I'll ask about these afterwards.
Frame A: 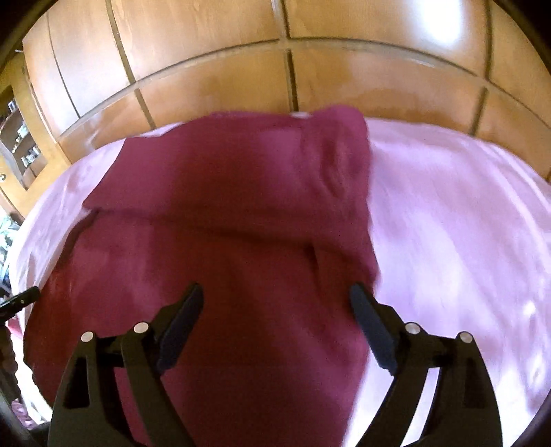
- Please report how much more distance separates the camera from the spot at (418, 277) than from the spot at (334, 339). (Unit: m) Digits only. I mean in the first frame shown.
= 0.020
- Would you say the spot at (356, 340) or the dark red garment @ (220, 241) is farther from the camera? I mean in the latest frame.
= dark red garment @ (220, 241)
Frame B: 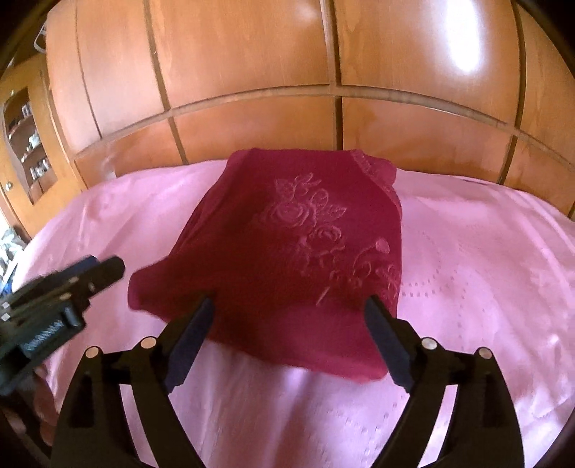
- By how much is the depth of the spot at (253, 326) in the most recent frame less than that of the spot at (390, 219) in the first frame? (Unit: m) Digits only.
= 0.053
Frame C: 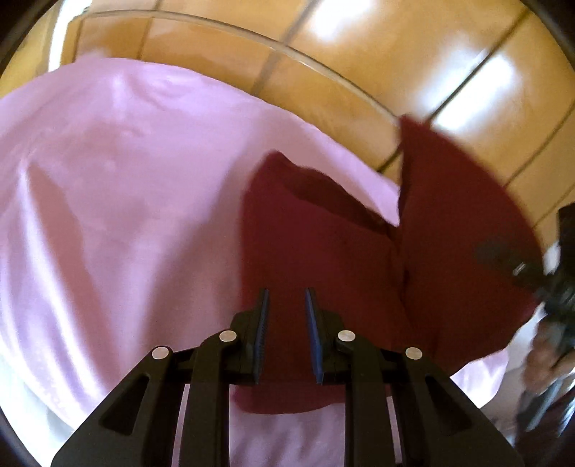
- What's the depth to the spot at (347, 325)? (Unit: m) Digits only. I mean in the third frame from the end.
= 0.122
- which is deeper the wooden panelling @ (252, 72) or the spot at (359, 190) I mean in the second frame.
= wooden panelling @ (252, 72)
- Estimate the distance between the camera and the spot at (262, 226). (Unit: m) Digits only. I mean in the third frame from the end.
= 0.168
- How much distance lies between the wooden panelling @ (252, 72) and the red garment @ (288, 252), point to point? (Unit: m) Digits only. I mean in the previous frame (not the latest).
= 0.374
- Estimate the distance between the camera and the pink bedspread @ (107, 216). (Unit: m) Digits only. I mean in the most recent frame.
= 0.148
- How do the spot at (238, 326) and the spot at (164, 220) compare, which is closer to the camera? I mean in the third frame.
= spot at (238, 326)
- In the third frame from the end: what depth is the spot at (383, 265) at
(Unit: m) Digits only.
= 0.152
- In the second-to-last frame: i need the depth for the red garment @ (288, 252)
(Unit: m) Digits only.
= 0.154
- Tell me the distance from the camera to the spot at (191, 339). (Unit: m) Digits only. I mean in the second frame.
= 0.083
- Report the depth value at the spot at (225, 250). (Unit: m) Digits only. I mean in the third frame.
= 0.190
